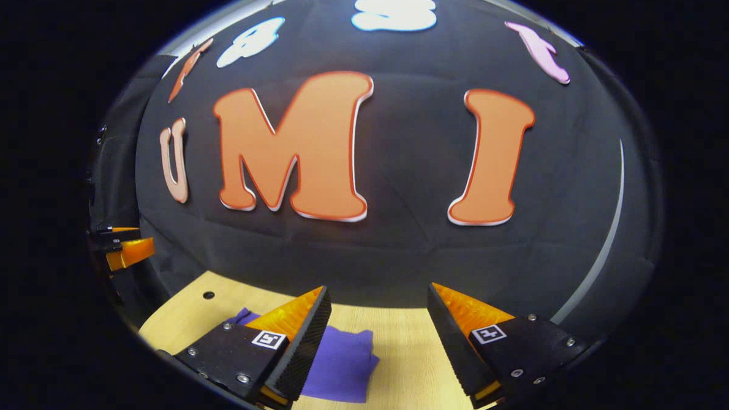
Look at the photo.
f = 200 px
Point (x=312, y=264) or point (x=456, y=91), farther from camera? Point (x=312, y=264)
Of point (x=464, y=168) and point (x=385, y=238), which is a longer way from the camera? Point (x=385, y=238)
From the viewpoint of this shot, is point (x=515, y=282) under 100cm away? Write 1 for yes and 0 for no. 1
